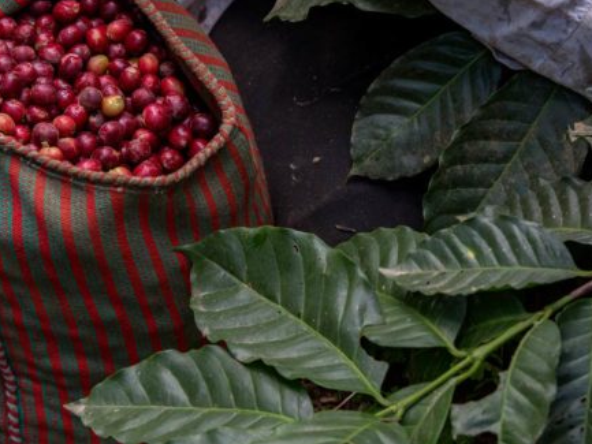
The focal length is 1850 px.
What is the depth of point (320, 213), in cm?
143.4
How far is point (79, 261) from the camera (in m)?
1.305
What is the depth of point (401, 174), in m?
1.422
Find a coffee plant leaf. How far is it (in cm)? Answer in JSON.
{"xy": [189, 399], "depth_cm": 120.8}
